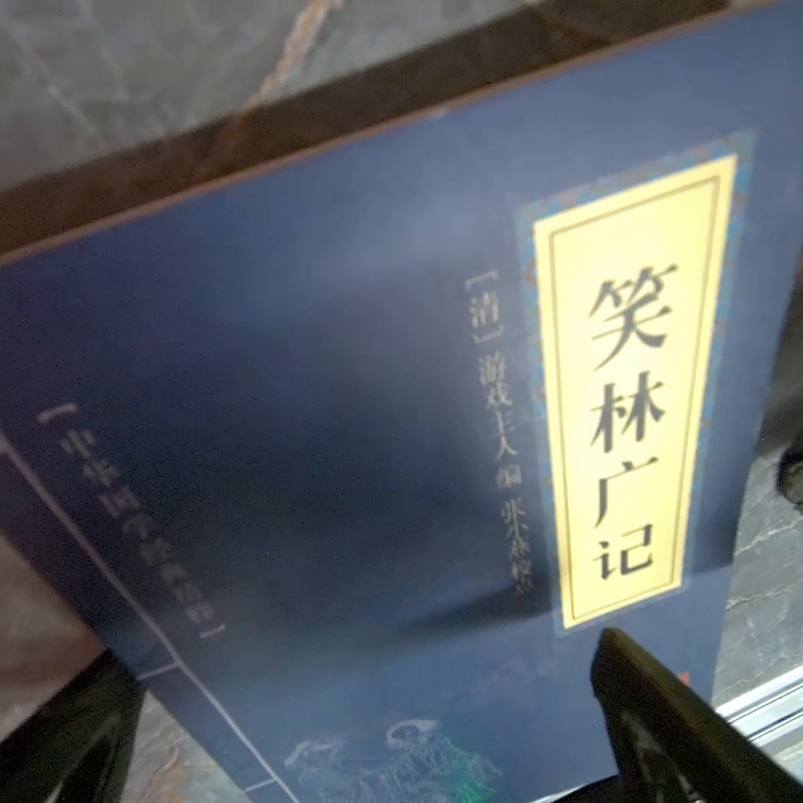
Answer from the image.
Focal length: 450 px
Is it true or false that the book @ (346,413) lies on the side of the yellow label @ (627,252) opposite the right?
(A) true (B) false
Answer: (A)
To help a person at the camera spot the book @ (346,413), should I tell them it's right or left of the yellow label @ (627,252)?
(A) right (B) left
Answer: (B)
